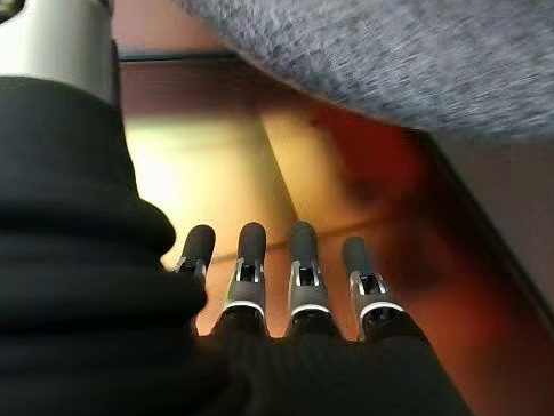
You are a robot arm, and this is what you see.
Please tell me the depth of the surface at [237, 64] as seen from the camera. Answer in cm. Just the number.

68.0

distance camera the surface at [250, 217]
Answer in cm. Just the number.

54.8

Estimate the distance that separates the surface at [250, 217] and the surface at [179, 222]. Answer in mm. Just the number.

104

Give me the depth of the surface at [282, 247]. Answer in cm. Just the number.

54.0

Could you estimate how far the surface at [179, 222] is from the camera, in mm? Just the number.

522

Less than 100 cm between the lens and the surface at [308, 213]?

yes

